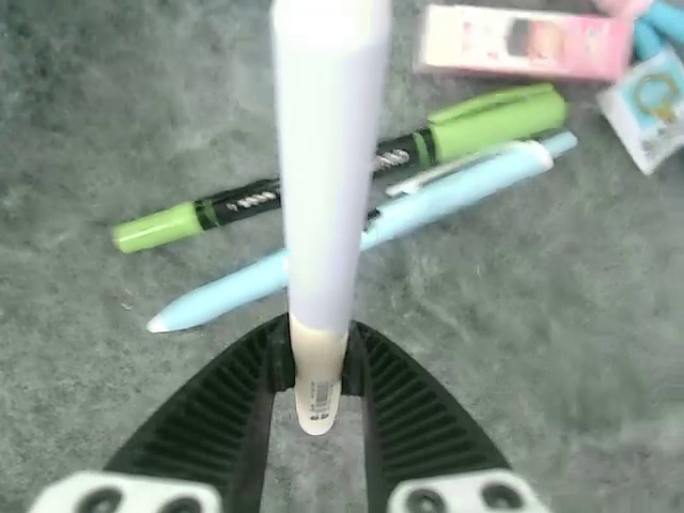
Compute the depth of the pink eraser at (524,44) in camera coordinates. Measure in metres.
Somewhere near 0.141 metres.
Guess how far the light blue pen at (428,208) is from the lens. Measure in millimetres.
It's 155 millimetres away.
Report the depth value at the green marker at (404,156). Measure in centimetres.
It's 15.2 centimetres away.
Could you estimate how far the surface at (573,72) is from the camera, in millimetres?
Around 143 millimetres.
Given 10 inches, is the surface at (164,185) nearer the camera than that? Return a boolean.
True
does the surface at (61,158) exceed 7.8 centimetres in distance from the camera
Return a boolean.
True
